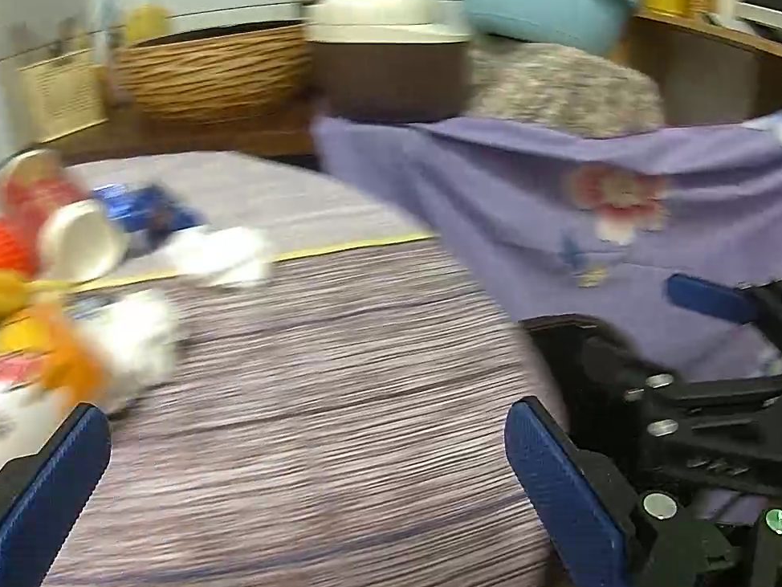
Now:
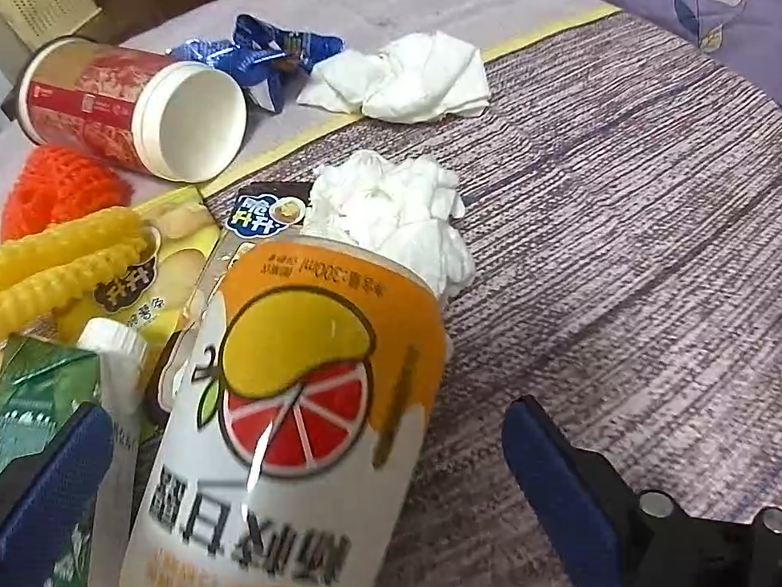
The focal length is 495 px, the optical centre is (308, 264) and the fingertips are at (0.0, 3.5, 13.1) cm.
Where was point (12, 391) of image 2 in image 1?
out of view
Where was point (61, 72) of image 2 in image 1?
[23, 176]
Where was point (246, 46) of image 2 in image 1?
[139, 204]
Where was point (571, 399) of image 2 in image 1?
[173, 458]
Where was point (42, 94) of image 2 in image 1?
[6, 186]
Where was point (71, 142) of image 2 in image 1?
[15, 223]
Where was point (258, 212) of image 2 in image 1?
[83, 308]
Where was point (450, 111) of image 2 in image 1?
[228, 284]
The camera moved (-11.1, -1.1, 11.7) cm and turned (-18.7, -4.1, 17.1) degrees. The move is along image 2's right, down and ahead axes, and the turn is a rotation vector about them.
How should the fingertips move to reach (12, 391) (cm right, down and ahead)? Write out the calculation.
Match in image 1: out of view, so can't triangulate
Estimated depth ≈ 14.3 cm
Right of the camera ≈ -10.1 cm
Down from the camera ≈ 4.3 cm
From the fingertips = (right, down, depth) − fingertips = (-10.1, 4.3, 14.3) − (0.0, 3.5, 13.1) = (-10.1, 0.8, 1.2) cm
Would the fingertips close on that exact spot? no
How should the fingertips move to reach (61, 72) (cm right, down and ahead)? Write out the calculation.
Match in image 1: (23, 176)
Lens distortion: too large to triangulate
Estimated depth ≈ 26.9 cm
Right of the camera ≈ -15.7 cm
Down from the camera ≈ -12.2 cm
From the fingertips = (right, down, depth) − fingertips = (-15.7, -12.2, 26.9) − (0.0, 3.5, 13.1) = (-15.7, -15.7, 13.8) cm
Would the fingertips close on that exact spot? no
